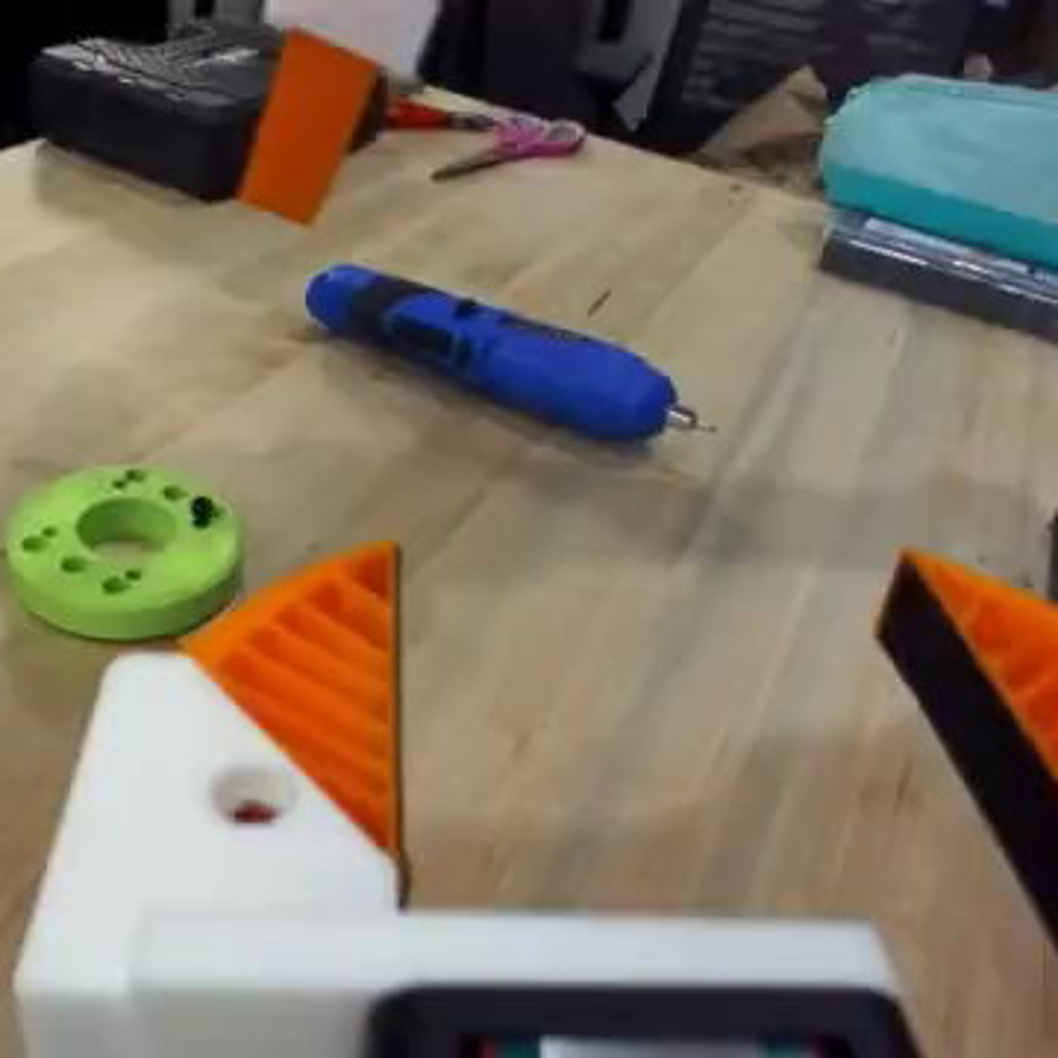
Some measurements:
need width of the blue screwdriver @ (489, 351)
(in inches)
1.7 in or so.
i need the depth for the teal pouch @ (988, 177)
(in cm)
The depth is 74.0 cm.
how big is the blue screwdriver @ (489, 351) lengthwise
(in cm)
Approximately 21.8 cm.
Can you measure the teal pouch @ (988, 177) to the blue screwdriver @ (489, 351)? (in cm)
It's about 44.3 cm.
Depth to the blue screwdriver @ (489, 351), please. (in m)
The depth is 0.540 m.
